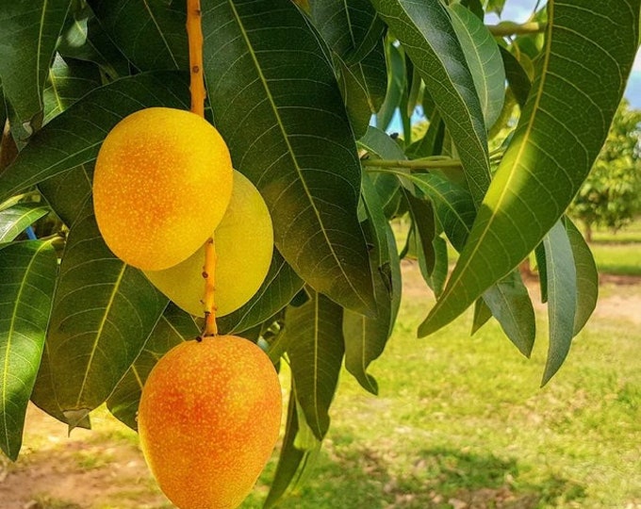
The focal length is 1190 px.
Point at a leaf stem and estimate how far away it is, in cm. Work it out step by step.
Location: (414, 163)
Edge pixels: (361, 163), (462, 165)
Size in pixels = √((462 - 361)² + (165 - 163)²) = 101 px
Physical size ≈ 8.8 cm
Depth = focal length × physical size / size in pixels = 1190 × 8.8 / 101 = 103.7 cm
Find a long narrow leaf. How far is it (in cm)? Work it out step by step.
Location: (96, 320)
Edge pixels: (79, 419), (89, 205)
Size in pixels = √((89 - 79)² + (419 - 205)²) = 214 px
Physical size ≈ 15.2 cm
Depth = focal length × physical size / size in pixels = 1190 × 15.2 / 214 = 84.5 cm
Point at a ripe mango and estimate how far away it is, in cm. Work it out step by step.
Location: (161, 187)
Edge pixels: (139, 268), (180, 109)
Size in pixels = √((180 - 139)² + (268 - 109)²) = 164 px
Physical size ≈ 8.7 cm
Depth = focal length × physical size / size in pixels = 1190 × 8.7 / 164 = 63.1 cm
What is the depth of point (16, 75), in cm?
73.6
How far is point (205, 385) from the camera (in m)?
0.641
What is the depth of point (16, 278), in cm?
95.8
